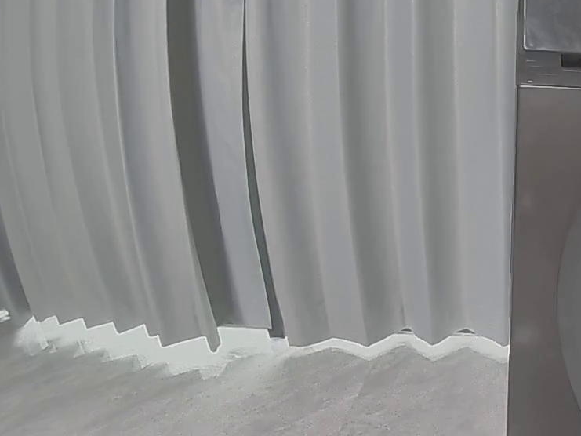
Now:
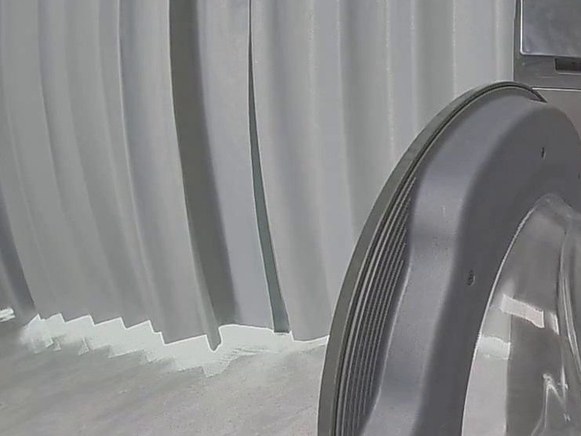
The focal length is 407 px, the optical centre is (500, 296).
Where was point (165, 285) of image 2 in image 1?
[159, 289]
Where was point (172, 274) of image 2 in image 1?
[166, 278]
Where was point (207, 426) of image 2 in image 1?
[200, 434]
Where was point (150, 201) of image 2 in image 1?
[144, 204]
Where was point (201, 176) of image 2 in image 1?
[196, 178]
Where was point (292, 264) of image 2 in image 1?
[288, 268]
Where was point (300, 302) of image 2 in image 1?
[295, 307]
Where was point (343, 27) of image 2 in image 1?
[341, 24]
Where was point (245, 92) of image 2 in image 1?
[240, 92]
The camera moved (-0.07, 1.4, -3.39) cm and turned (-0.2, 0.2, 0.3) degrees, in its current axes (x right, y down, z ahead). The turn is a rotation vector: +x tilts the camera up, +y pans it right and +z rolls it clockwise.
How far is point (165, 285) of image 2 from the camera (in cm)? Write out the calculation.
Same point in image 1: (159, 289)
Lens distortion: too large to triangulate
Depth ≈ 102.0 cm
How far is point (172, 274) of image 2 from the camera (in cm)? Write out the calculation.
Same point in image 1: (166, 278)
Lens distortion: too large to triangulate
Depth ≈ 101.8 cm
